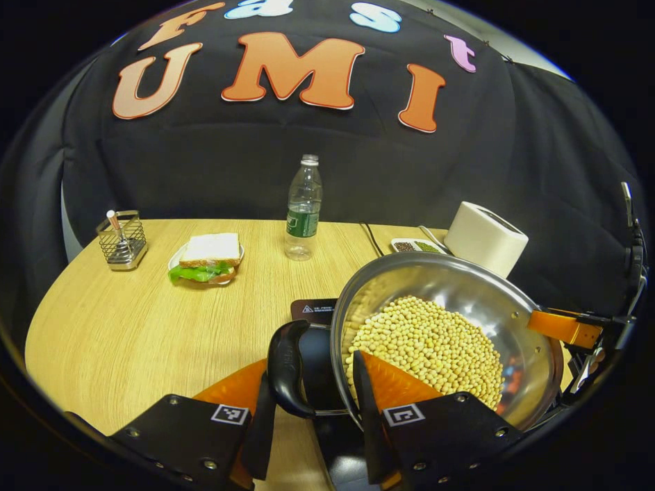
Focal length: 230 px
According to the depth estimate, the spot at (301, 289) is 36.3 centimetres from the camera.
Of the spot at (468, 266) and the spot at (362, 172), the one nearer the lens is the spot at (468, 266).
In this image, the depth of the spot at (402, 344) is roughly 18.1 centimetres.
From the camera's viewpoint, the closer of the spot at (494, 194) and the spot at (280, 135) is the spot at (280, 135).
